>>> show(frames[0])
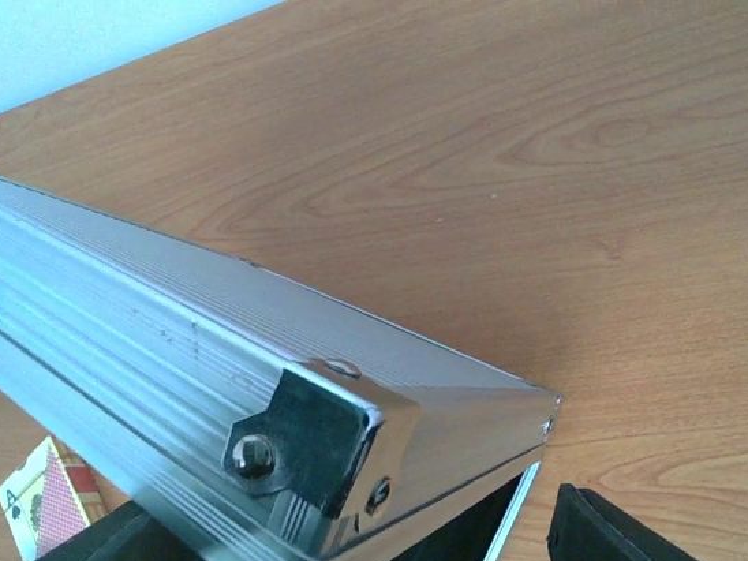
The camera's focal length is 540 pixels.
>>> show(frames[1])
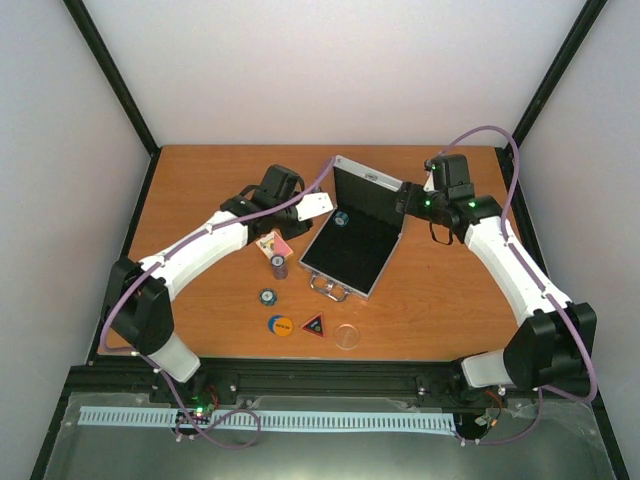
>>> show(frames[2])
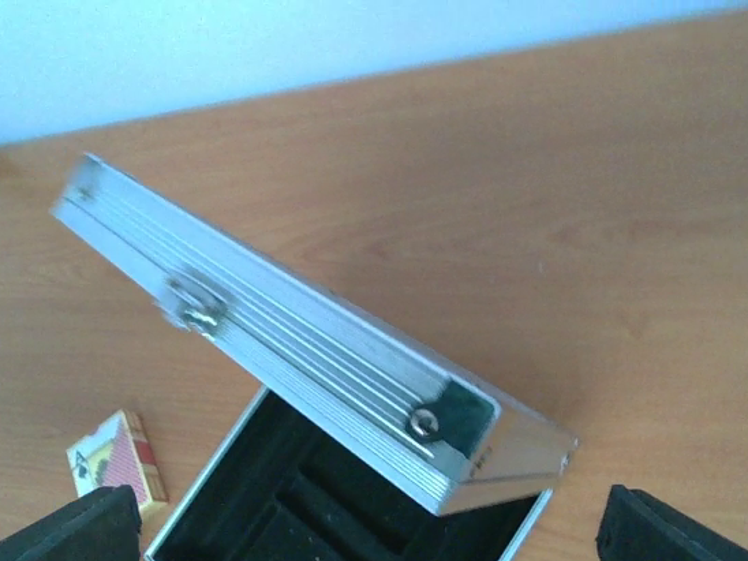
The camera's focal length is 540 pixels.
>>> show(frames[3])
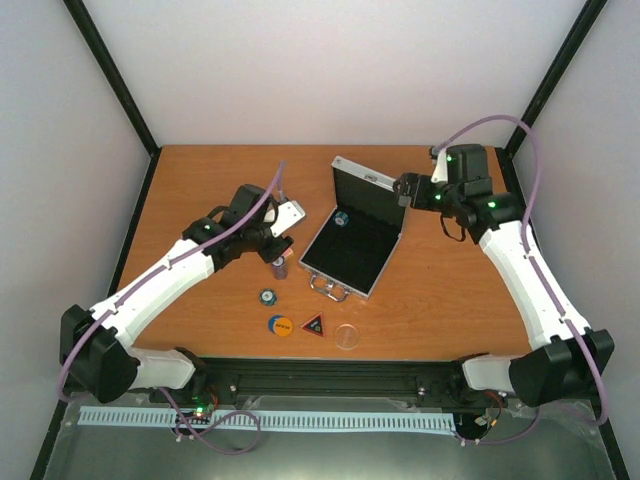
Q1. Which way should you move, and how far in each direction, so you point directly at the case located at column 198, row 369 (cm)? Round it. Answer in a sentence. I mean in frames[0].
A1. For a straight-on approach to the case located at column 198, row 369, shift the end effector 3cm left and 3cm up.

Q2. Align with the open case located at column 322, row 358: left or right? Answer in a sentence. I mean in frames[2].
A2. To grasp the open case located at column 322, row 358, the jaws have to slide left.

